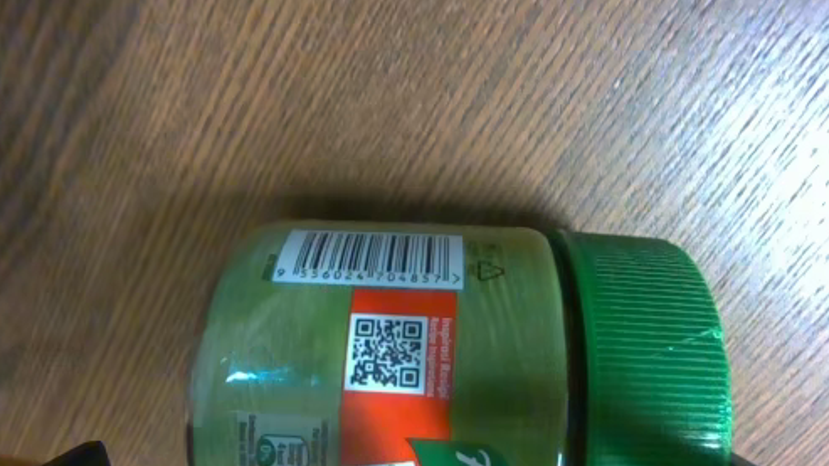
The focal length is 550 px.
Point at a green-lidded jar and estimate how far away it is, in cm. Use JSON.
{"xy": [463, 375], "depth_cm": 8.6}
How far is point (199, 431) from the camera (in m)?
0.090
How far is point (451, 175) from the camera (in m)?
0.132
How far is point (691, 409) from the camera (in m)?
0.082
